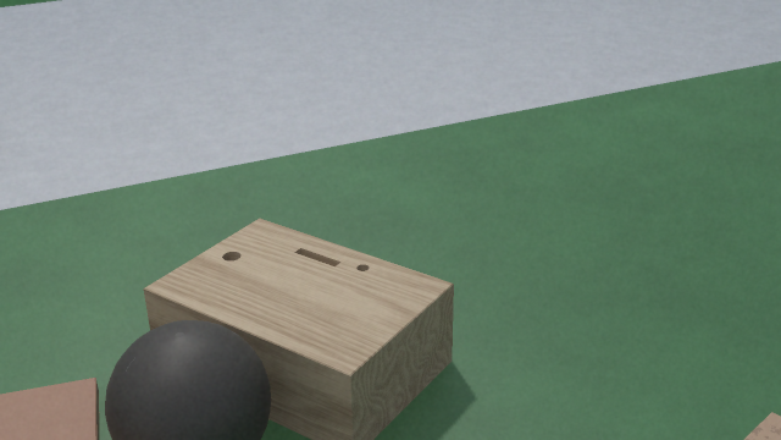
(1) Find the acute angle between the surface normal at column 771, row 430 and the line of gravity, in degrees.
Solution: 0 degrees.
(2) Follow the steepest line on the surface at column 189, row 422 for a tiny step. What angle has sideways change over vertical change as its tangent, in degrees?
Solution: 26 degrees.
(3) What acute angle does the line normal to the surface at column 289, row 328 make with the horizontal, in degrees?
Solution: 90 degrees.
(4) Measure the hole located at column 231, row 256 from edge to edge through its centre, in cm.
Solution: 0.9 cm.
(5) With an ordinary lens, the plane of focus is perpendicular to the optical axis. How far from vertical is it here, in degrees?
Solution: 28 degrees.
